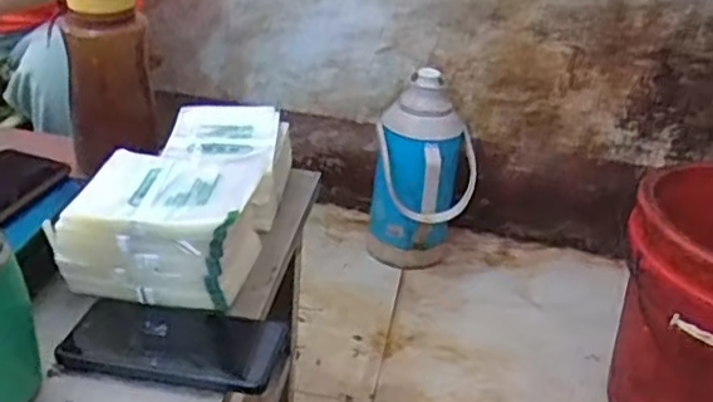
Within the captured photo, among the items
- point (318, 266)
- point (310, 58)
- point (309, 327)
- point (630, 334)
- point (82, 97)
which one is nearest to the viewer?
point (82, 97)

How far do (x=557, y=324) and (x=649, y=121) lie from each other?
0.470 meters

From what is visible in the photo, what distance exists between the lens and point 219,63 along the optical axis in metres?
1.680

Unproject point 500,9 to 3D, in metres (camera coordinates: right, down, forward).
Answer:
(0.276, -0.368, 1.465)

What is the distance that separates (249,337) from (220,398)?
3.33 inches

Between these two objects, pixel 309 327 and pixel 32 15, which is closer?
pixel 32 15

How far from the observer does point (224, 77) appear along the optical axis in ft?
5.597

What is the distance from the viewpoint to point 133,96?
825 mm

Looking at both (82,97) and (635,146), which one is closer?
(82,97)

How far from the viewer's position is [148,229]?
61.8 cm

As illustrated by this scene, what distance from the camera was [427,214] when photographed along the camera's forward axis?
1398 mm

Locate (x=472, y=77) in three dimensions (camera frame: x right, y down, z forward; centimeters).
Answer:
(23.5, -25.0, 154.5)

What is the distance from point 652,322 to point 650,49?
0.655 m

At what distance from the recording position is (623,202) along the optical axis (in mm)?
1611

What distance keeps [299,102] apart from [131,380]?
1.224 metres

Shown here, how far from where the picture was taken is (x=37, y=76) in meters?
1.032

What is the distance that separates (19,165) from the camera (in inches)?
28.88

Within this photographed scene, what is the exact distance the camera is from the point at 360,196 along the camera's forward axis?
172.3 centimetres

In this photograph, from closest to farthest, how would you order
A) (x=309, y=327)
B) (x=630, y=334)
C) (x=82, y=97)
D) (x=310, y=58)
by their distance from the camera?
(x=82, y=97), (x=630, y=334), (x=309, y=327), (x=310, y=58)

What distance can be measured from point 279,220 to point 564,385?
2.283 ft

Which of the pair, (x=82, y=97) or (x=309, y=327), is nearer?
(x=82, y=97)

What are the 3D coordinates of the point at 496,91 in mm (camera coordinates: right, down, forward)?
(285, -224, 1554)

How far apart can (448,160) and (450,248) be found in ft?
0.812
